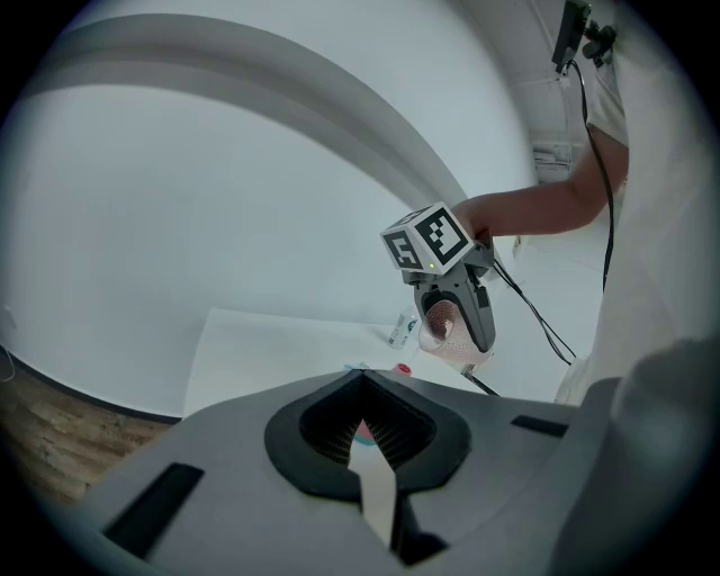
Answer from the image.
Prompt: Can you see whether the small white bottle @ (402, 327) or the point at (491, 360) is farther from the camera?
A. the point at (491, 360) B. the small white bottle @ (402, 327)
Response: A. the point at (491, 360)

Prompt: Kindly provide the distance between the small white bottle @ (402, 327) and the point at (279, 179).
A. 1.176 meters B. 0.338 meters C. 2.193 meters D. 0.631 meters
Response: D. 0.631 meters

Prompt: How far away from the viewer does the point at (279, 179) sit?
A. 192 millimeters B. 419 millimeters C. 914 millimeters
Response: B. 419 millimeters

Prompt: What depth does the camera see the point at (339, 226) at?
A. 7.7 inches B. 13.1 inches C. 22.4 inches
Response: C. 22.4 inches

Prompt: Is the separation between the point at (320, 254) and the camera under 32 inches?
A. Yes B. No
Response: A. Yes

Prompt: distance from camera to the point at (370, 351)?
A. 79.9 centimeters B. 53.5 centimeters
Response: B. 53.5 centimeters

